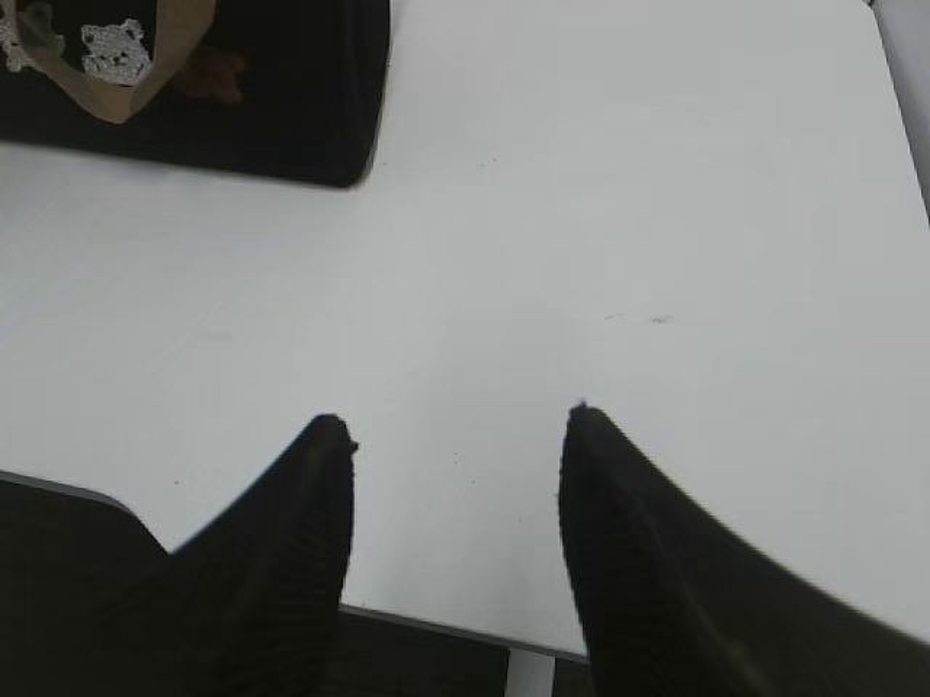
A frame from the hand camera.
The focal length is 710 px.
1. Exercise: find the lateral displacement from the fingertips to the bag located at (121, 79). Measure in centimetres.
Left by 16.8 cm
2. What is the projected distance from the fingertips to the bag located at (121, 79) along the approach direction (centimetres)?
29.2 cm
